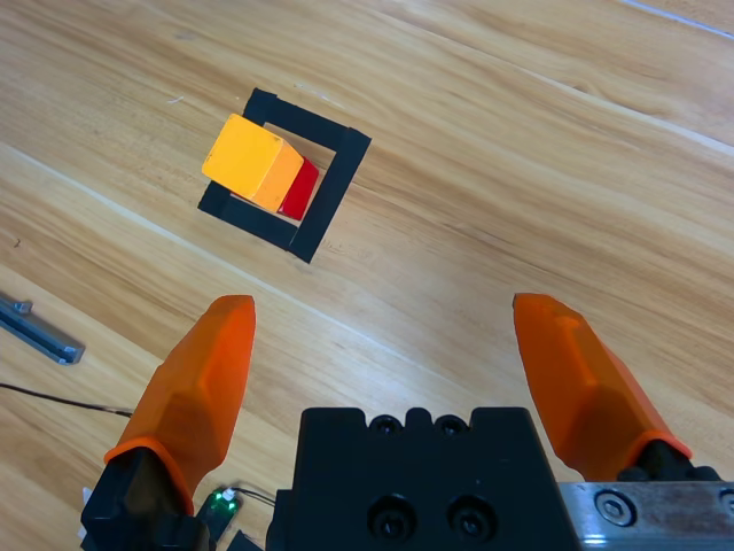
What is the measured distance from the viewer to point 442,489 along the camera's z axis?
0.07 metres

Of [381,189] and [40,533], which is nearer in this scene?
[381,189]

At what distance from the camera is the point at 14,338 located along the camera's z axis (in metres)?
0.37

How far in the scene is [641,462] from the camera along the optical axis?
0.290 ft

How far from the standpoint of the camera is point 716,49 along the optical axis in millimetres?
291

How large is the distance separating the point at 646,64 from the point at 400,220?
194 mm

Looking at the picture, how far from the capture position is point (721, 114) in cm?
28.9

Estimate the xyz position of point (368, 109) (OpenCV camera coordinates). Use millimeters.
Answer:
(1, -129, 330)

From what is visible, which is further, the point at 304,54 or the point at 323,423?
the point at 304,54

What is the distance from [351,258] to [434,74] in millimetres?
146

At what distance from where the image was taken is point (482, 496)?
0.07 m

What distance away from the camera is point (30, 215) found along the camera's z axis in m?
0.38

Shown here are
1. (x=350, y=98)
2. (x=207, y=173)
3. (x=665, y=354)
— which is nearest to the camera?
(x=207, y=173)

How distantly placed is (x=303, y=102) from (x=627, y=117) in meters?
0.23

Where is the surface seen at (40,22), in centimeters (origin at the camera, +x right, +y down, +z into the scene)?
(-28.0, -22.5, 38.2)

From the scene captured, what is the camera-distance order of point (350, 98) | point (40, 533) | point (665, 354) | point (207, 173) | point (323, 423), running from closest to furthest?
point (323, 423), point (207, 173), point (665, 354), point (350, 98), point (40, 533)

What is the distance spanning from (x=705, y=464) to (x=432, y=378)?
0.588 ft

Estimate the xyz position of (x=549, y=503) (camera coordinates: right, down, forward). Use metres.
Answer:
(0.028, 0.033, 0.067)

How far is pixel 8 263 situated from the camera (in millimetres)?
378

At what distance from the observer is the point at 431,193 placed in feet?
1.05

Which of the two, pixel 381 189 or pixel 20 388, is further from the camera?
pixel 20 388

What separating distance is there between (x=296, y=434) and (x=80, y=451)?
18.3cm

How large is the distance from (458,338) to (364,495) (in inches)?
9.90
